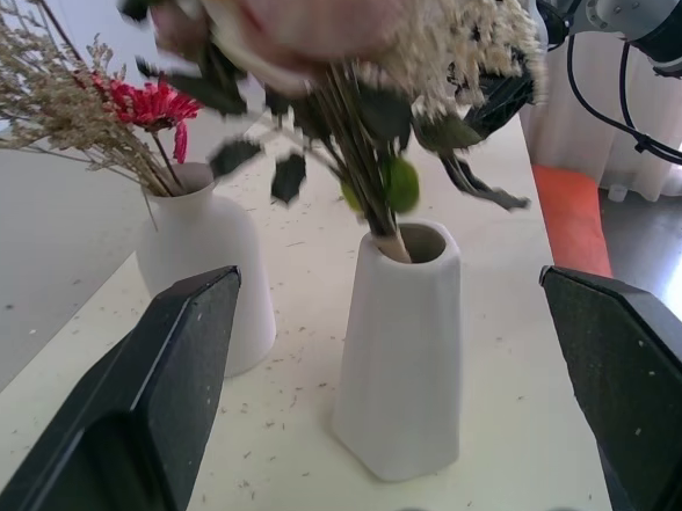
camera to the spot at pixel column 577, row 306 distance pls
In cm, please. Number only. 8.9
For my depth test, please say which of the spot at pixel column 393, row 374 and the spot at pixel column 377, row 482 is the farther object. spot at pixel column 377, row 482
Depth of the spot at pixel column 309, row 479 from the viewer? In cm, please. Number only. 26.4
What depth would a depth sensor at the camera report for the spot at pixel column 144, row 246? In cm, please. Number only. 26.9
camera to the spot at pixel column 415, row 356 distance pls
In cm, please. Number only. 20.9
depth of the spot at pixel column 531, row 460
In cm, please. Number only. 26.5
